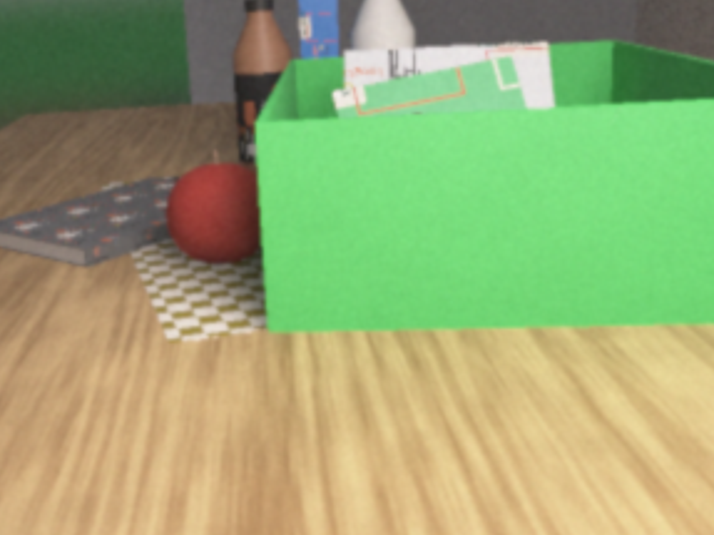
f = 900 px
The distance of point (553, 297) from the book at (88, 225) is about 14.7 inches.
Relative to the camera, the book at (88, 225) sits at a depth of 27.7 inches.
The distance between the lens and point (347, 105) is 25.2 inches.
